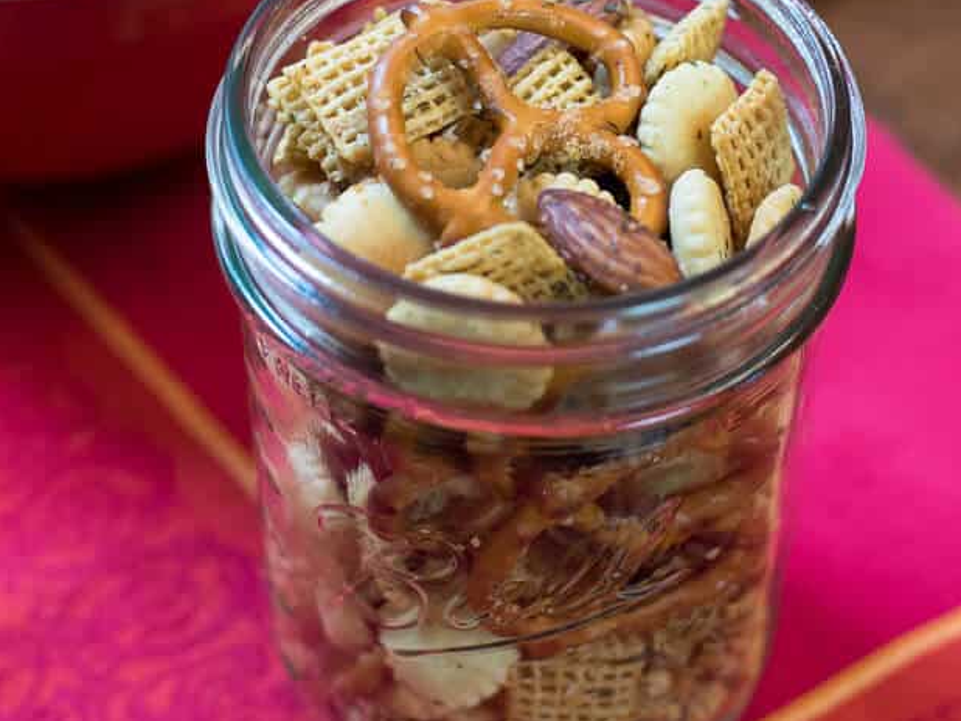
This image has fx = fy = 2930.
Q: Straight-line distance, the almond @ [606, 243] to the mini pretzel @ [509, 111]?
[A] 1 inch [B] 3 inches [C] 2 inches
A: [A] 1 inch
